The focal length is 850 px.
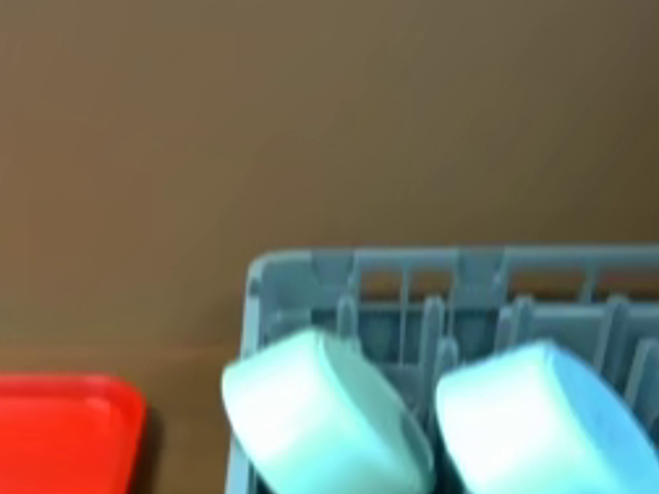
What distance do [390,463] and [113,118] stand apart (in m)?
0.338

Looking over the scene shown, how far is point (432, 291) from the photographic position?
599mm

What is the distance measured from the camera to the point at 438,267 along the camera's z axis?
0.591 metres

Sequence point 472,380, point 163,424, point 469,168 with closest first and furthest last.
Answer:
point 472,380, point 163,424, point 469,168

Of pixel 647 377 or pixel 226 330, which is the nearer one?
pixel 647 377

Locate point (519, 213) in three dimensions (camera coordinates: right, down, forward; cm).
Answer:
(12.8, -2.2, 64.0)

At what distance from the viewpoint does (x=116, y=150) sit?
61.0 cm

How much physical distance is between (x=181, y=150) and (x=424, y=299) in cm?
19.9

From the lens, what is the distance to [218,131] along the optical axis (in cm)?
60.9

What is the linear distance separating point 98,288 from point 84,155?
0.109m

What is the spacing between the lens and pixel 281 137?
0.612 meters

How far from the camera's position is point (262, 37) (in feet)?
1.917

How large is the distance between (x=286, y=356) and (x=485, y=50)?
28.2 centimetres

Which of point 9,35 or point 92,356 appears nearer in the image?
point 9,35

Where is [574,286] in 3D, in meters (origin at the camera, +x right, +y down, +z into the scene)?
(0.156, 0.028, 0.604)

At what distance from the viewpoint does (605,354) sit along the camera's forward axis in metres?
0.565

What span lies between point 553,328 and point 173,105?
29.1cm

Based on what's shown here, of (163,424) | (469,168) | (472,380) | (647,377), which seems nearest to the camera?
(472,380)

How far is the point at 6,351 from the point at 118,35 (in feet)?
0.883

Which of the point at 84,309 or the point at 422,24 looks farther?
the point at 84,309

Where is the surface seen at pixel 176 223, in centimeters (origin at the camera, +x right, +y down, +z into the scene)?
(-11.5, -1.8, 63.4)

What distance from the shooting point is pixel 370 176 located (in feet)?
2.052

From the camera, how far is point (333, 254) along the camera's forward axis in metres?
0.581
